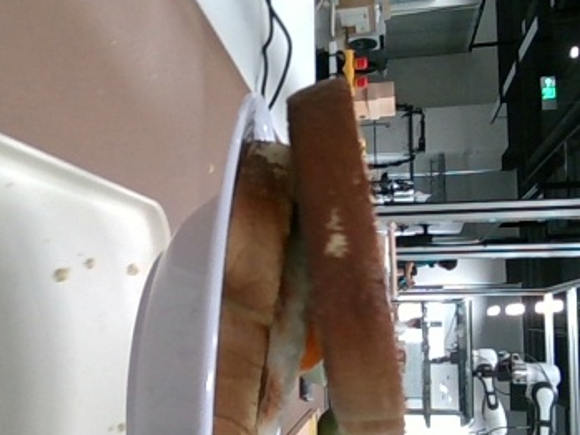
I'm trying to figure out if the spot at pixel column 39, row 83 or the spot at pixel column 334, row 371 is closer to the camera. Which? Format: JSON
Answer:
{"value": "spot at pixel column 334, row 371"}
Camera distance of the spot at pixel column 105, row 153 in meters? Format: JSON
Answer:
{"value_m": 0.396}
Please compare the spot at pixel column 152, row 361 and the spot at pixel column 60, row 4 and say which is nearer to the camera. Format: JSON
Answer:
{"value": "spot at pixel column 152, row 361"}
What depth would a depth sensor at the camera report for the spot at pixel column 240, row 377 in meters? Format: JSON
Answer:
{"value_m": 0.168}
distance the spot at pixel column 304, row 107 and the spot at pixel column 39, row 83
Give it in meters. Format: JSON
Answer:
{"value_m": 0.192}
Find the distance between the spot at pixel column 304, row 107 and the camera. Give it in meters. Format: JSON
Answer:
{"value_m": 0.186}
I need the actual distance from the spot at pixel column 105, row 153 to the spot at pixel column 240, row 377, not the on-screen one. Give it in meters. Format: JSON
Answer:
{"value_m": 0.263}
